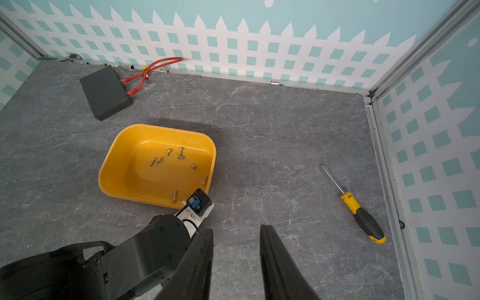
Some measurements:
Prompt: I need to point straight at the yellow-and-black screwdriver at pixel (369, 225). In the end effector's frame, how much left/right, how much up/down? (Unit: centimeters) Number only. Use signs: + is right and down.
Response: 28.1, 21.6

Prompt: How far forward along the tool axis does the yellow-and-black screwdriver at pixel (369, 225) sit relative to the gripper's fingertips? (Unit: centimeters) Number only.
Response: 18.9

